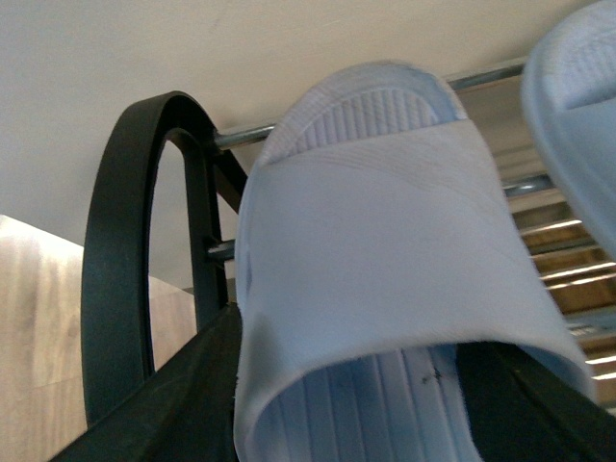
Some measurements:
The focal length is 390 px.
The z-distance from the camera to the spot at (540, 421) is 68 mm.
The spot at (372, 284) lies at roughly 87 mm from the camera.
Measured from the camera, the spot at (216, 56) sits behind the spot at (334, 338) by 111 mm.
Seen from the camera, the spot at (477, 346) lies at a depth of 85 mm.
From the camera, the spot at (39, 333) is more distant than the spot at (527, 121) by 554 mm.
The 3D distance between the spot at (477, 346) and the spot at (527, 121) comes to 116 mm.
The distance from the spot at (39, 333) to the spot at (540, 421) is 857 mm.
